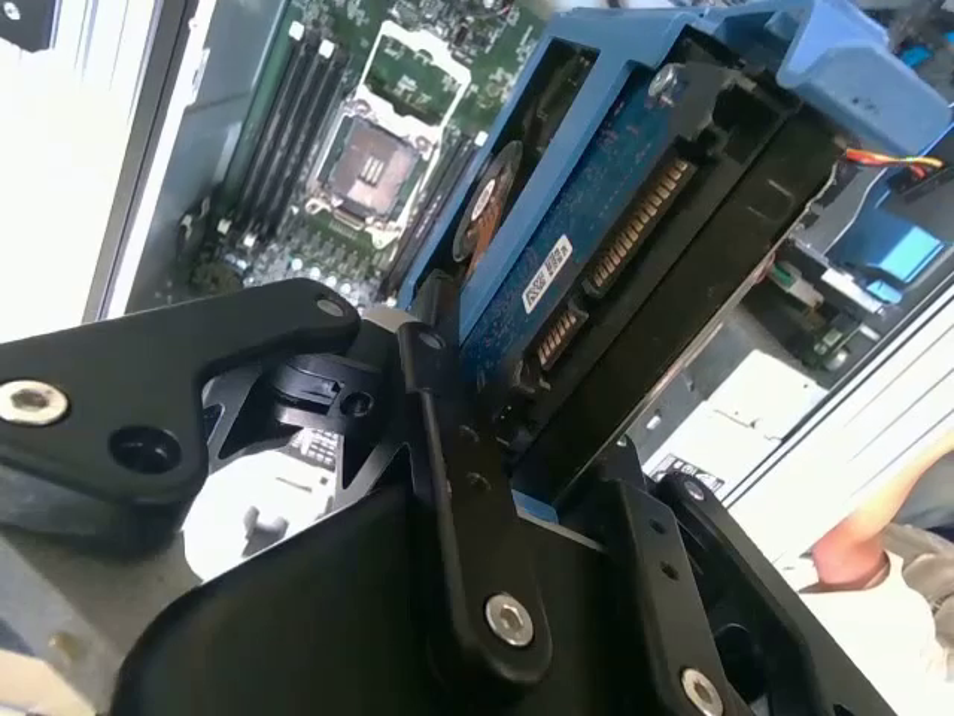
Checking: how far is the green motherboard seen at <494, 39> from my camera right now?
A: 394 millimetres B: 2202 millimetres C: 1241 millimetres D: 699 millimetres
A

